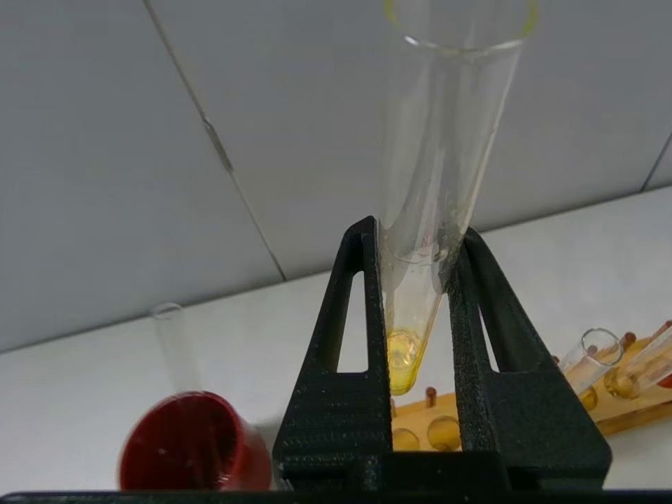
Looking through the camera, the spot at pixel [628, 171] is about 441 mm away.
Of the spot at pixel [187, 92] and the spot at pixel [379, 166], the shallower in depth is the spot at pixel [187, 92].
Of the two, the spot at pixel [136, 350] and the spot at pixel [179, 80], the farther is the spot at pixel [136, 350].
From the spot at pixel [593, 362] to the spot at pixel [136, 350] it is 417 mm.
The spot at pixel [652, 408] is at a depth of 331 mm.
